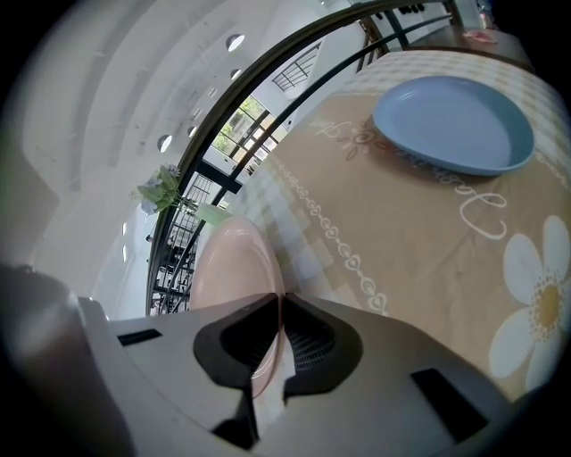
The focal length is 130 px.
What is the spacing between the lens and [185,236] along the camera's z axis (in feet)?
11.609

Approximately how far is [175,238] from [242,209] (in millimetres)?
4213

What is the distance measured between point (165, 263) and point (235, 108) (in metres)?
4.006

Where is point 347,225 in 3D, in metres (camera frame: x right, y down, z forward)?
(0.085, -0.002, 0.173)

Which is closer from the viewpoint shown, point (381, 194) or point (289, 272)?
point (381, 194)

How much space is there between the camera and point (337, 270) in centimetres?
15.9

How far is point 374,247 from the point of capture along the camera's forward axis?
0.139m

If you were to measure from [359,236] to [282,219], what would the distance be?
15.4 cm

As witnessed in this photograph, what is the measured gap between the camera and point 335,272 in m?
0.160

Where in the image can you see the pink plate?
(231, 262)

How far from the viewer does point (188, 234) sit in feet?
11.854

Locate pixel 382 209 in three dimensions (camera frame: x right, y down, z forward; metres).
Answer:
(0.121, -0.022, 0.146)

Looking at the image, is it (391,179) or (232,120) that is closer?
(391,179)

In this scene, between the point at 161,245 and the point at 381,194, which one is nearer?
the point at 381,194

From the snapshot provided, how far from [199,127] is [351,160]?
56.6 cm

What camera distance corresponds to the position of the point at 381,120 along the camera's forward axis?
149mm

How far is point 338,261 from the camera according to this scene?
0.162 meters

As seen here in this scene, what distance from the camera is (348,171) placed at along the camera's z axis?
202 millimetres
